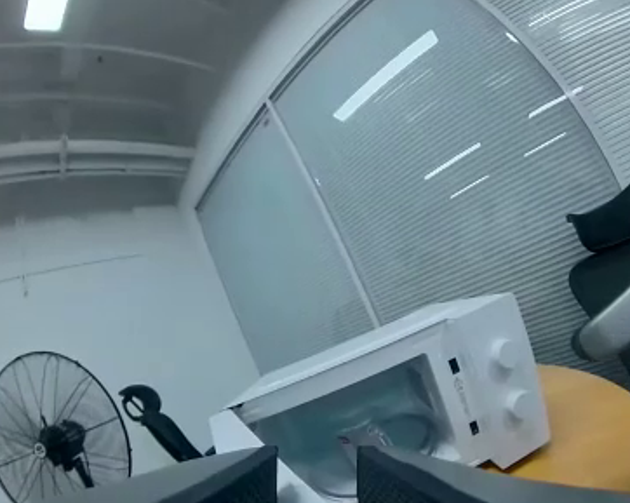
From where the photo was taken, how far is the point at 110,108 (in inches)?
74.56

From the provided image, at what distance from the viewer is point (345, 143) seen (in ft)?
3.975

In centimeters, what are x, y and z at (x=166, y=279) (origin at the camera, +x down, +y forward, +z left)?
(16.4, 177.2, 108.0)

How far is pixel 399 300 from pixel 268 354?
0.980 meters

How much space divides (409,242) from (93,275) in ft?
6.366

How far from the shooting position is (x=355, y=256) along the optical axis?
3.953 feet

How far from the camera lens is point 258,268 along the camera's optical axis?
1.624 m

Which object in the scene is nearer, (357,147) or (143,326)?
(357,147)

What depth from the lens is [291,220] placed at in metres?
1.426

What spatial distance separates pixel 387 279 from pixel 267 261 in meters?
0.752

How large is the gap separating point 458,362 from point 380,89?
1.158 meters

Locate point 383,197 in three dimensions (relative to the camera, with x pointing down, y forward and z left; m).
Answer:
(-0.232, 1.113, -0.285)

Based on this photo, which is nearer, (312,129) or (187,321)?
(312,129)

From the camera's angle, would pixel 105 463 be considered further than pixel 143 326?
No

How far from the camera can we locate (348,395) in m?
0.543

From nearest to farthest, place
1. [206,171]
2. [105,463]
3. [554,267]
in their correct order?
[105,463], [554,267], [206,171]

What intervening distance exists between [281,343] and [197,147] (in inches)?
63.10

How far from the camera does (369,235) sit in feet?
3.806

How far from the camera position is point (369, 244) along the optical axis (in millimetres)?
1162

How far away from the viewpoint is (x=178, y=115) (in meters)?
2.137

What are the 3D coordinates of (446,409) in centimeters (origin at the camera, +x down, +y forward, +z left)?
(21.2, 29.7, -18.7)

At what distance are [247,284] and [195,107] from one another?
58.14 inches

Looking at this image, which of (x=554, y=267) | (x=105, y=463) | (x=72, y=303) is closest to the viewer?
(x=105, y=463)
